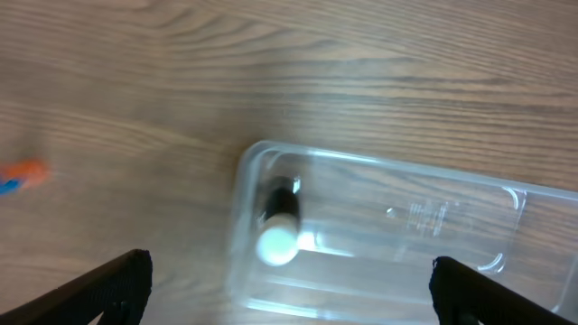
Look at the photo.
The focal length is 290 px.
What's the depth to the surface at (438,79)?

Its depth is about 30.3 cm.

The surface at (144,171) from the surface at (61,181), distance?

Estimated: 8.7 cm.

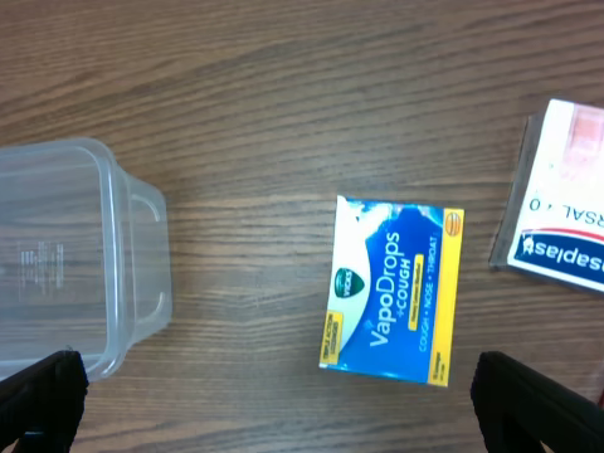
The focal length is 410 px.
What's the depth to the surface at (67,342)?

Its depth is about 31.1 cm.

The surface at (67,342) from the surface at (204,427), distance?

Estimated: 12.8 cm.

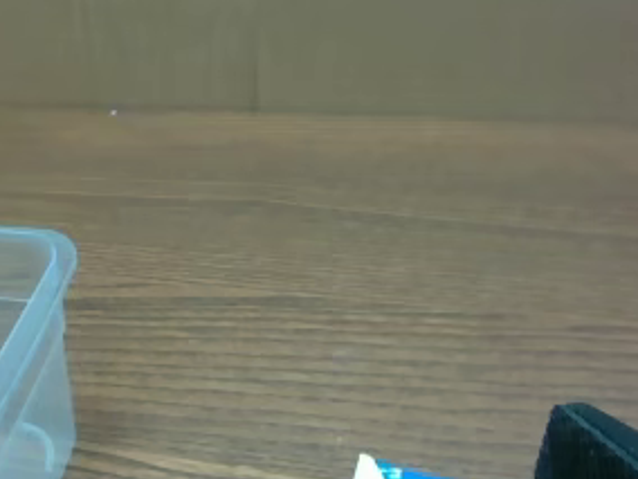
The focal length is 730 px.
What's the depth to the surface at (414,367)?

Its depth is about 37.4 cm.

The surface at (414,367) from the surface at (122,127), distance?

Estimated: 35.1 cm.

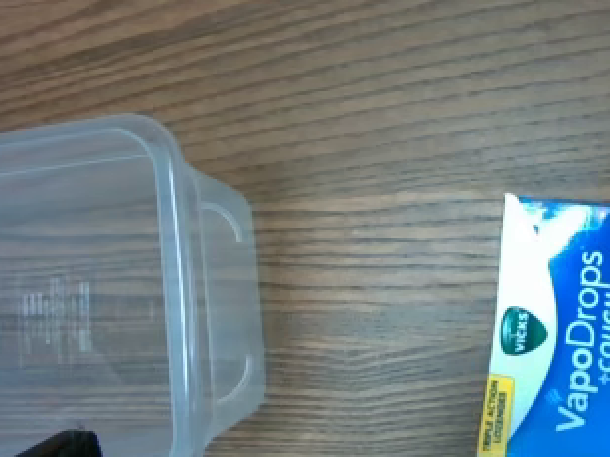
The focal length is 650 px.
What's the depth to the surface at (54,163)?

Its depth is about 28.7 cm.

The surface at (565,146) from the surface at (54,163), distance?

Estimated: 22.3 cm.

